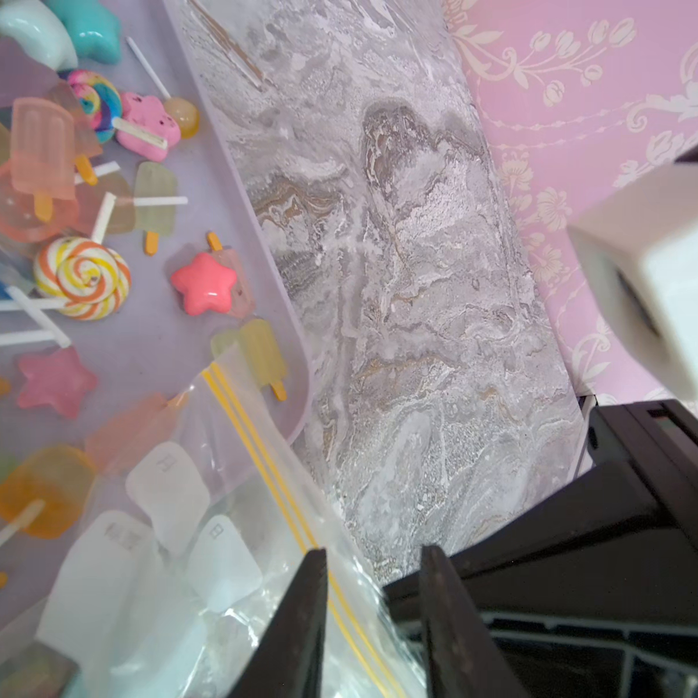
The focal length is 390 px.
the tray at pixel 145,350 lateral offset from jaws (m; positive means right): -0.084
vertical error from the gripper axis to the tray at pixel 145,350, wrist view (m; count up as positive): +0.021
tool tip to the tray at pixel 145,350 along axis (m): 0.065
